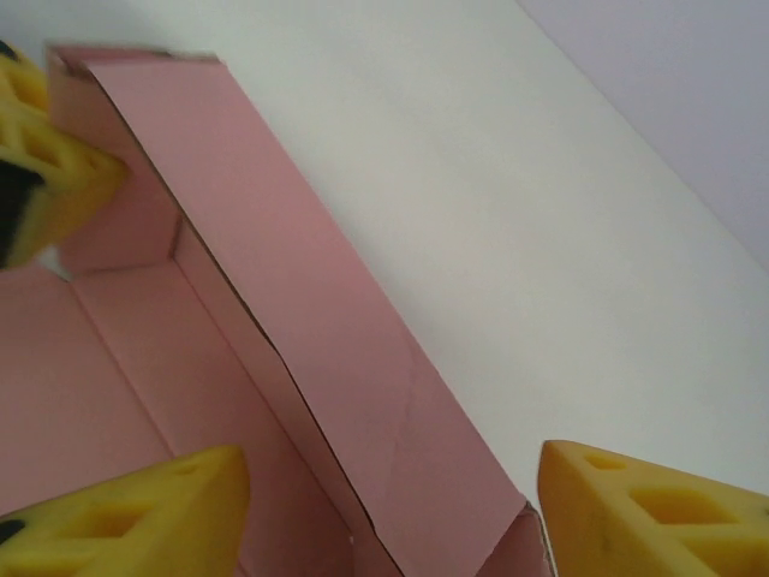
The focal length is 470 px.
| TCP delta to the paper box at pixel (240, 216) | 3.6 centimetres left, 3.9 centimetres up, 3.8 centimetres forward. |
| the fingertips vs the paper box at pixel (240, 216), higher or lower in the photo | Lower. |
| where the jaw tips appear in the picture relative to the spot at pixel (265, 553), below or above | Above. |
